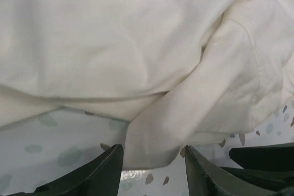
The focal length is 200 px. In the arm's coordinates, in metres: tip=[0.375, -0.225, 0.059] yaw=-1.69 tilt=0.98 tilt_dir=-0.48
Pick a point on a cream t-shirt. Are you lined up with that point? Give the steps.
Cream t-shirt: at (151, 55)
Where the gripper would land if lowered vertically: (148, 148)
Offset right in the picture ≈ 0.002 m
Offset up in the picture ≈ 0.075 m
Picture right, in the arm's axes = (cos(yaw), sin(yaw)) = (cos(-1.69), sin(-1.69)) = (-0.119, -0.993)
Picture up, in the arm's axes = (-sin(yaw), cos(yaw)) = (0.993, -0.119)
Move = offset right × picture right + offset up × picture up = 0.002 × (-0.119, -0.993) + 0.075 × (0.993, -0.119) = (0.074, -0.011) m
New position = tip + move = (0.375, -0.225) + (0.074, -0.011) = (0.449, -0.236) m
Length of the move = √(0.074² + (-0.011)²) = 0.075 m
Lined up (within 0.02 m)? 0.075 ≥ 0.02, so no
